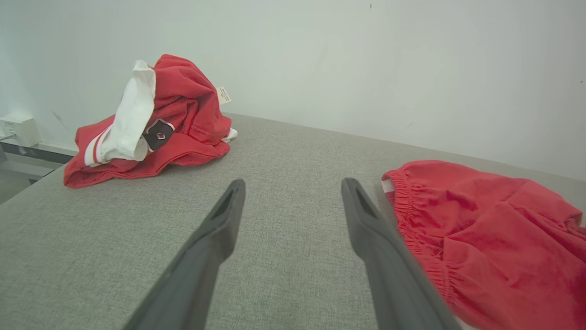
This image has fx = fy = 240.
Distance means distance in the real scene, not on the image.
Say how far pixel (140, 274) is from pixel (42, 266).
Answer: 8.2 cm
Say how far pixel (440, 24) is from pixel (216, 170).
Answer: 59.0 cm
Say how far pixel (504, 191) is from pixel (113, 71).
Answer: 89.8 cm
